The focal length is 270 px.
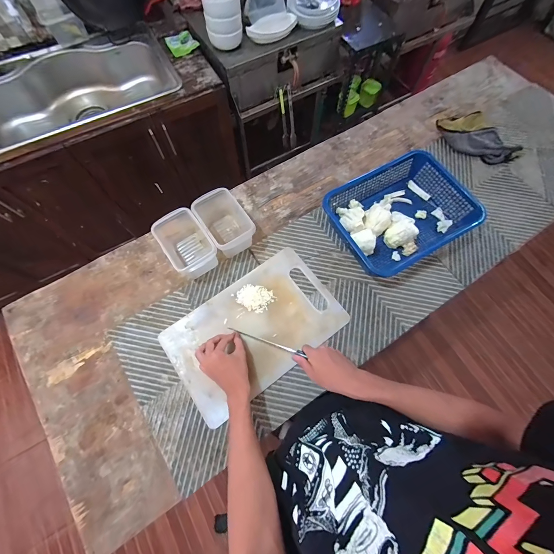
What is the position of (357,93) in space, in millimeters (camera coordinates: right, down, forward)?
(423, -964, 1407)

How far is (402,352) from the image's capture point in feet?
4.79

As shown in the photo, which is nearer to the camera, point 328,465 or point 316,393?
point 328,465

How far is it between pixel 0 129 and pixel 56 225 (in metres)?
0.43

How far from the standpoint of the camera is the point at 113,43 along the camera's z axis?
1.17 metres

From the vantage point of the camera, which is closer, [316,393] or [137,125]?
[316,393]

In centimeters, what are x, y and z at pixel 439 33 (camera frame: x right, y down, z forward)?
(85.1, -127.8, 140.4)

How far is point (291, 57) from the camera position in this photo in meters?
1.14

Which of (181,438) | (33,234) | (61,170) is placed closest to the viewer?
(181,438)

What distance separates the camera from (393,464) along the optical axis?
0.32 metres

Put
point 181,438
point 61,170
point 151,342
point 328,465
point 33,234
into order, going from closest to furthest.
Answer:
point 328,465, point 181,438, point 151,342, point 61,170, point 33,234

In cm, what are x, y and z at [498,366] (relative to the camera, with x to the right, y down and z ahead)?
(126.6, 50.9, 152.6)

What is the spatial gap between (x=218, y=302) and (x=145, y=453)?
1.147ft

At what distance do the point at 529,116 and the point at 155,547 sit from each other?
87.43 inches

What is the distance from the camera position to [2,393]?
1.46 meters

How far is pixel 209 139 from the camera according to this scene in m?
1.26

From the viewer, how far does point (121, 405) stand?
595 millimetres

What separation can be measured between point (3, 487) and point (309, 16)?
2.54 m

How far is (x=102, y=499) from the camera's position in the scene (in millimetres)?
532

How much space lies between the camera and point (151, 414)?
58.2cm

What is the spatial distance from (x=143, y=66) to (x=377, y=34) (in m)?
1.11

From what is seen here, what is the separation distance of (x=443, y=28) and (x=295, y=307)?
1.73 meters

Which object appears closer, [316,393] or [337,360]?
[337,360]
